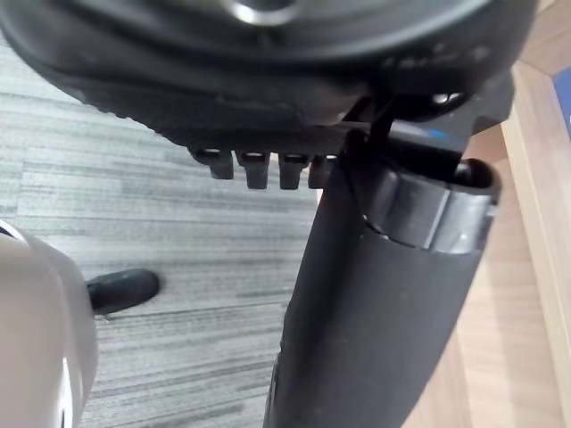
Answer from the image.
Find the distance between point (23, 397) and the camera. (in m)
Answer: It's about 0.156 metres away.
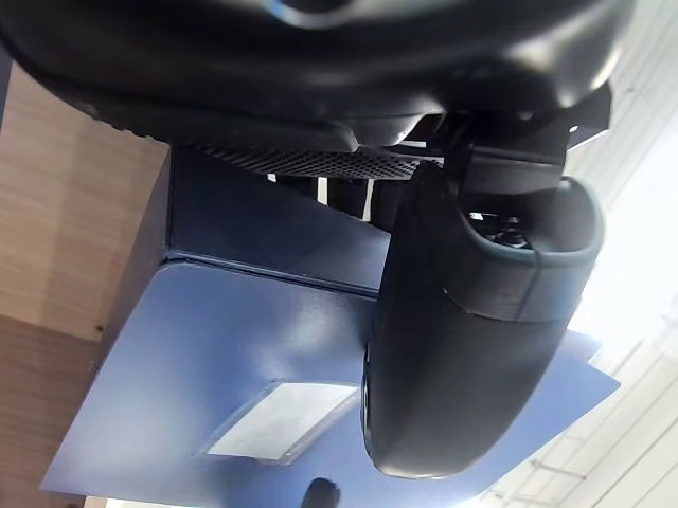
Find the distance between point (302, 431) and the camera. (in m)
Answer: It's about 0.170 metres away.
